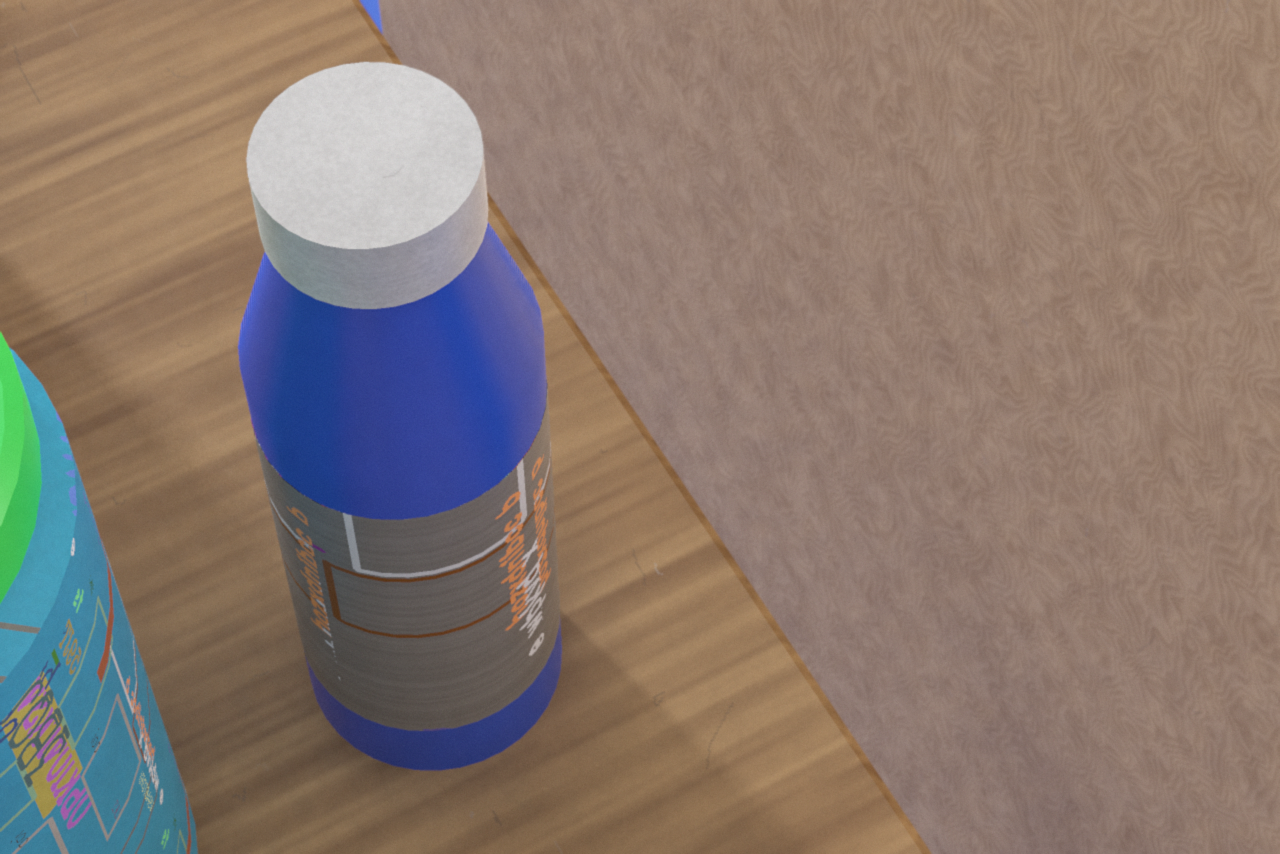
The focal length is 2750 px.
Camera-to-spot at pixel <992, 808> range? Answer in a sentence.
From where the picture was taken, the spot at pixel <992, 808> is about 45.5 inches away.
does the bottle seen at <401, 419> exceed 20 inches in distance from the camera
No.
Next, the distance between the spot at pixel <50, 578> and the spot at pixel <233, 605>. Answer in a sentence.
From the spot at pixel <50, 578> to the spot at pixel <233, 605> it is 5.2 inches.
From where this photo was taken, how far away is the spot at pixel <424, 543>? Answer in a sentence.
The scene depth at the spot at pixel <424, 543> is 15.4 inches.
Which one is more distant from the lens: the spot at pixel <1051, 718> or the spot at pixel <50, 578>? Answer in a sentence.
Comparing how far the spot at pixel <1051, 718> and the spot at pixel <50, 578> are from the camera, the farther is the spot at pixel <1051, 718>.
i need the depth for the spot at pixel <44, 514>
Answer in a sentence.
The distance from the camera to the spot at pixel <44, 514> comes out to 13.4 inches.
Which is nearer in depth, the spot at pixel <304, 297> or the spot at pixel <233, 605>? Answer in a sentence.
From the camera's viewpoint, the closer of the spot at pixel <304, 297> and the spot at pixel <233, 605> is the spot at pixel <304, 297>.
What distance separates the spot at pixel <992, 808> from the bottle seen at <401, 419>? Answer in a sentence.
The distance separating the spot at pixel <992, 808> and the bottle seen at <401, 419> is roughly 32.5 inches.
